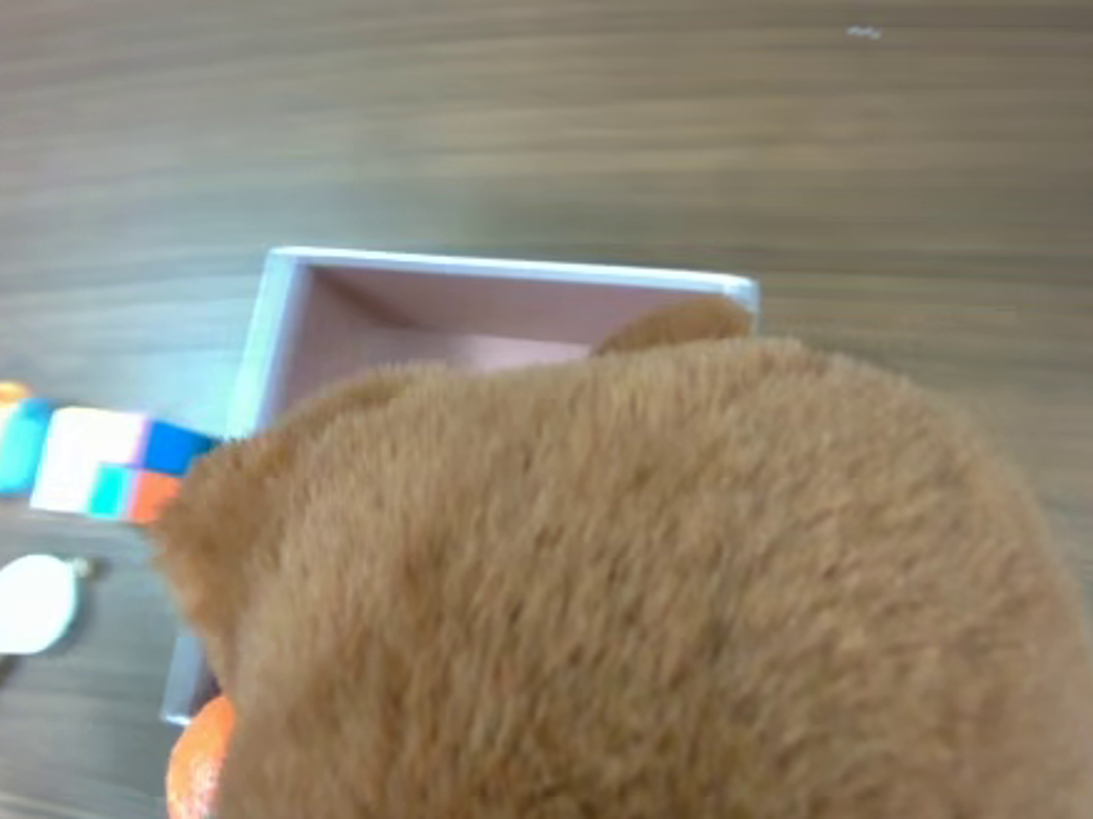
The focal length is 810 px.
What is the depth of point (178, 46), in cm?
49.3
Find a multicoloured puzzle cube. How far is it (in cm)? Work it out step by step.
Pixel: (115, 456)
Edges: (116, 518), (132, 414)
Apparent span = sqrt((132 - 116)^2 + (518 - 414)^2) = 105 px
Physical span: about 5.0 cm
Distance from the camera = focal length * physical span / apparent span = 810 * 5.0 / 105 = 38.6 cm
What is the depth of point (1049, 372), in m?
0.35
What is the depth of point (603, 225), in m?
0.41
